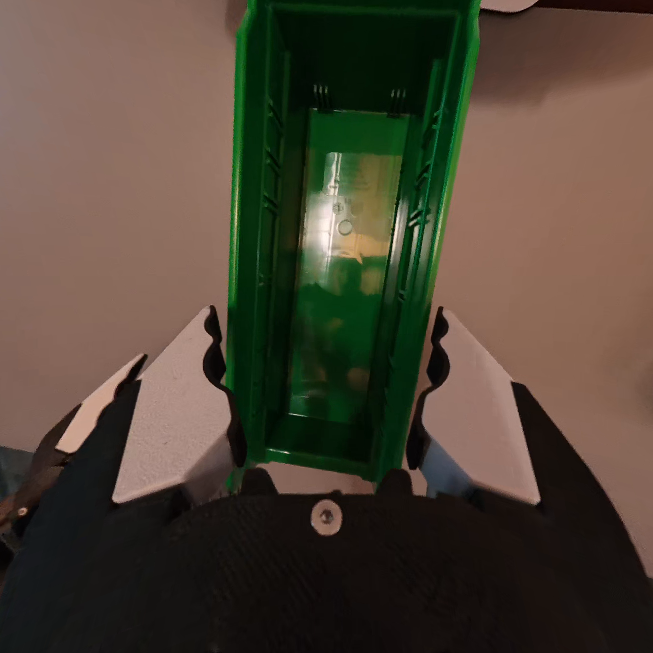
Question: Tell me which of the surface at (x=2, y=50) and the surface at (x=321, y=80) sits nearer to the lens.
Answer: the surface at (x=321, y=80)

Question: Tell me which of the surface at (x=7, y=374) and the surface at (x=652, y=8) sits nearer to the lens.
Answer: the surface at (x=652, y=8)

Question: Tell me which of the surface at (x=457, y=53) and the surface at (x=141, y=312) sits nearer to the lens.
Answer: the surface at (x=457, y=53)

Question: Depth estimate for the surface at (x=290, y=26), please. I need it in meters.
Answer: about 0.15m

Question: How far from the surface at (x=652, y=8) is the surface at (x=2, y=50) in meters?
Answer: about 0.58m

